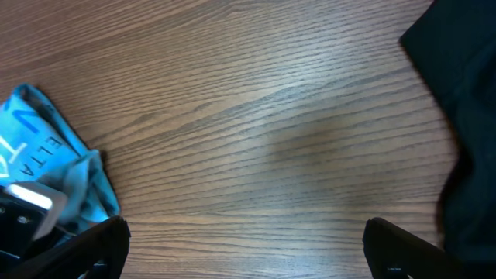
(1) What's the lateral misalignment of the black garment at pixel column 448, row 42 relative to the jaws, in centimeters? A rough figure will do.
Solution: Right: 16 centimeters.
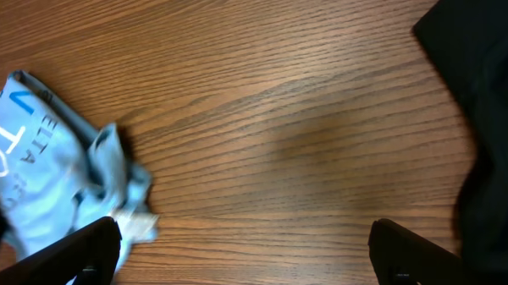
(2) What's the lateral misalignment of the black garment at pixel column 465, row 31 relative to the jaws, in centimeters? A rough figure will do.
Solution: Right: 16 centimeters.
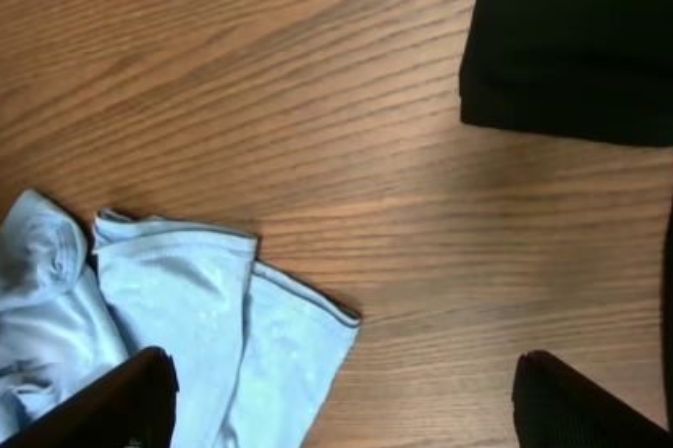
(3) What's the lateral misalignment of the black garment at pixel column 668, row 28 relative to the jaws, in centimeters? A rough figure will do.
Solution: Right: 16 centimeters.
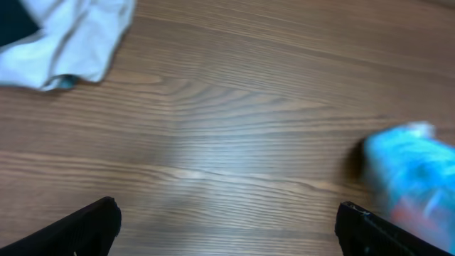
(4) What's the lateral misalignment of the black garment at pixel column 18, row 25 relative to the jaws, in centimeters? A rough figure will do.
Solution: Left: 19 centimeters.
